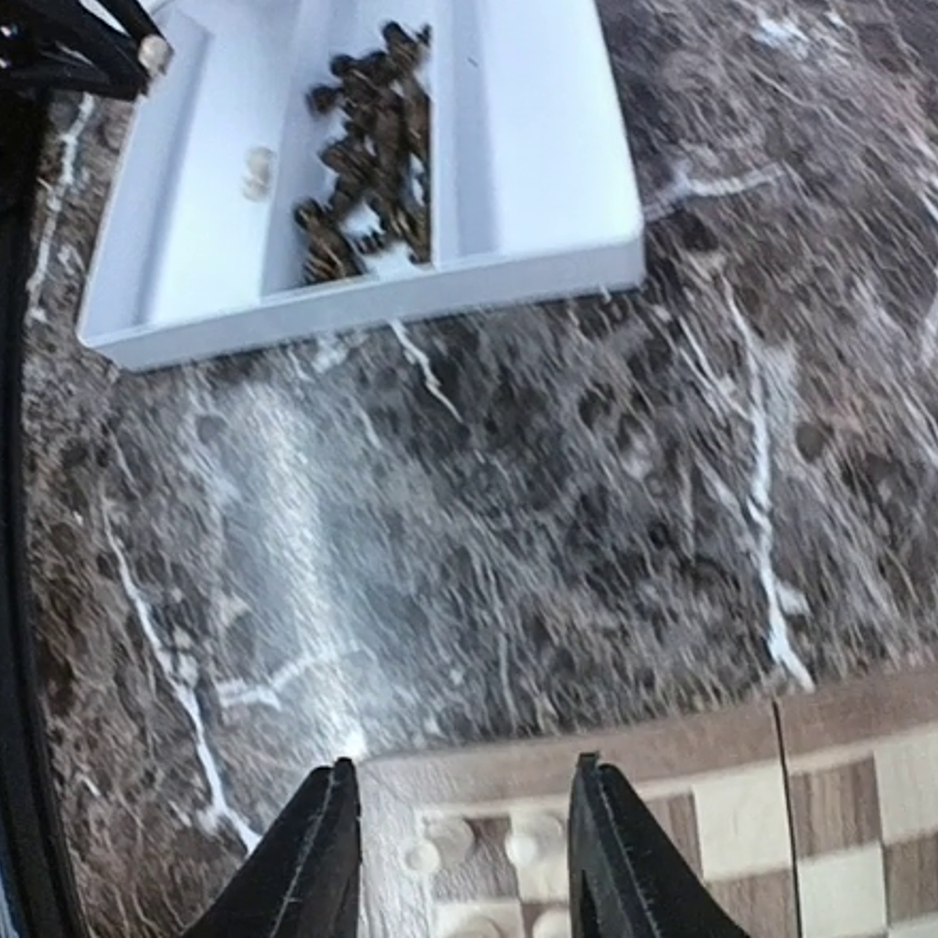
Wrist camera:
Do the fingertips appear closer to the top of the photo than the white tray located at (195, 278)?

No.

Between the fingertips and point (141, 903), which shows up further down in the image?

In the image, point (141, 903) appears further down.

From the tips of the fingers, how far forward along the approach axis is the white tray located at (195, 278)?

29 cm ahead.

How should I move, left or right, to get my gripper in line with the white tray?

Pretty sure it's left.

